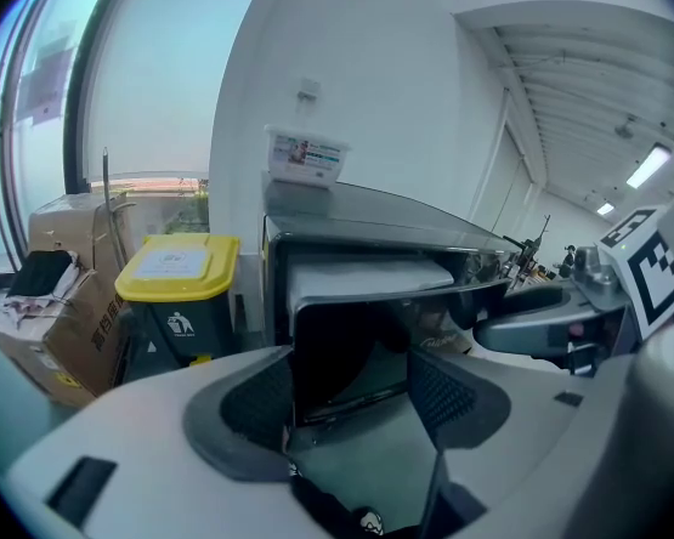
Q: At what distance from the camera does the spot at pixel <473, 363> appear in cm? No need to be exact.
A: around 6 cm
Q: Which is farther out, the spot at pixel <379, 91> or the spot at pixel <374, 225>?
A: the spot at pixel <379, 91>
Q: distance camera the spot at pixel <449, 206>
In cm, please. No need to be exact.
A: around 146 cm
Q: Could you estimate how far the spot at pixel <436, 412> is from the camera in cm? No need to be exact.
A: around 6 cm
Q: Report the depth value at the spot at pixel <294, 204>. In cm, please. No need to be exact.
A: around 14 cm
